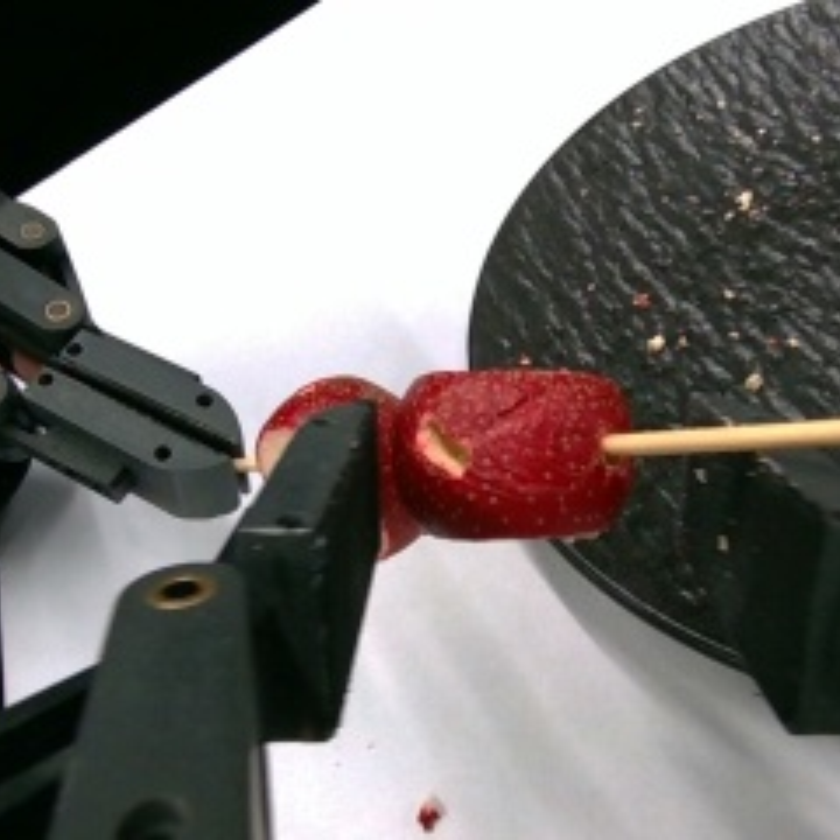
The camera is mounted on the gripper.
Would cropping away the left half of this picture keep the part of the plate at 771,236 in view? Yes
With columns numbered from the left edge, is the column shift that would bring the plate at 771,236 to the centre positive or negative? Negative
